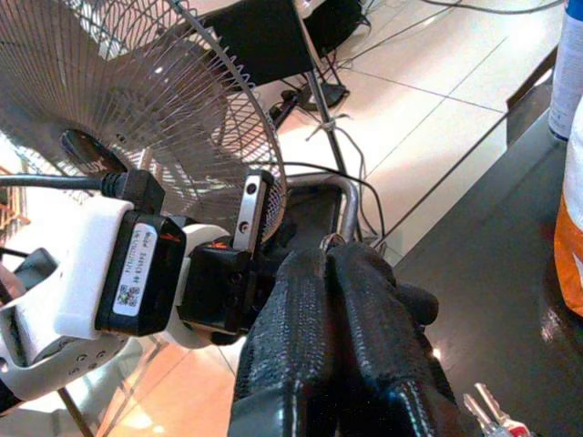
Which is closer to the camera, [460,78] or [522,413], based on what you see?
[522,413]

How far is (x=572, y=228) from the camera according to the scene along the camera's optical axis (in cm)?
25.7

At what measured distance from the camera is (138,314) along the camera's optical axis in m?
0.12

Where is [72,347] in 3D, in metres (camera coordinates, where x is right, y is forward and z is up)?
(-0.125, 0.211, -0.076)

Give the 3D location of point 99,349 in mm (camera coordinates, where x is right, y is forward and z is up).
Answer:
(-113, 220, -80)

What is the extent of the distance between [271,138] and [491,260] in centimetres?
23.7

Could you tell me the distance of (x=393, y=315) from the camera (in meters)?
0.07

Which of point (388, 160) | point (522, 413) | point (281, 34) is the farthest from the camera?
point (388, 160)

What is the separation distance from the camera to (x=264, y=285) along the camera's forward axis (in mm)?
180

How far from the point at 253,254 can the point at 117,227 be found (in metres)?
0.07

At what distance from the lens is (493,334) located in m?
0.30

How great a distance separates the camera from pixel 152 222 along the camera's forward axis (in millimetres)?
133

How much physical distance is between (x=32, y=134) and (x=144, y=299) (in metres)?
0.41

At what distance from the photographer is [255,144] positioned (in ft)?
1.30

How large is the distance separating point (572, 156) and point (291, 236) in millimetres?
531

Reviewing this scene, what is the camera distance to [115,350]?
227mm

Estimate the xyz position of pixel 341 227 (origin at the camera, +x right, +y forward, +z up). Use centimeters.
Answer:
(9.1, 64.5, -2.1)

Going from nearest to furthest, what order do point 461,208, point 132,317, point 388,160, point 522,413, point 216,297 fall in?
point 132,317, point 216,297, point 522,413, point 461,208, point 388,160

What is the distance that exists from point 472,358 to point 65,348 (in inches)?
11.74

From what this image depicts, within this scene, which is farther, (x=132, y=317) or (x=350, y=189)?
(x=350, y=189)

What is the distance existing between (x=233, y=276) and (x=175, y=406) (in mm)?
1115

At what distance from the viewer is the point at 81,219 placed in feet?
0.42

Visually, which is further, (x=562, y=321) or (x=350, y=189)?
(x=350, y=189)
